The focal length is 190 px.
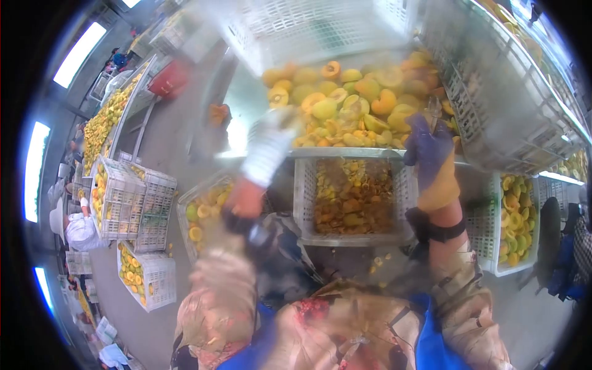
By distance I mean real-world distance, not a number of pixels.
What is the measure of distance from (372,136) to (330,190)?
426 mm

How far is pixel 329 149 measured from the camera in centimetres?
37.0

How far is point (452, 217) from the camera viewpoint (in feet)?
0.770

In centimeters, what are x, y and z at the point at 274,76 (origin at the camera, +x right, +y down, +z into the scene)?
(-11.5, -33.5, 47.0)

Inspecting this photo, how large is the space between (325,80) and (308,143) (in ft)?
0.665

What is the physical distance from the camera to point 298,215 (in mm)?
542

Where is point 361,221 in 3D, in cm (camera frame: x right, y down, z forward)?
(19.3, 12.3, 74.3)

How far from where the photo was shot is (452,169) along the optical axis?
229 mm

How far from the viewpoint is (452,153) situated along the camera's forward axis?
0.229m

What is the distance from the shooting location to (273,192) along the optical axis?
2.746 ft

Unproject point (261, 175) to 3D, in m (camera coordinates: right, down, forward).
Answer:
(-0.076, -0.023, 0.268)

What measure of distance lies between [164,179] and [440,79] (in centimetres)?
140.1

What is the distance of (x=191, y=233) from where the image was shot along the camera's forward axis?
63.6 centimetres

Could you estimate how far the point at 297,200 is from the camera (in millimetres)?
551

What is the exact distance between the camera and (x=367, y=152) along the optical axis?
0.360 metres
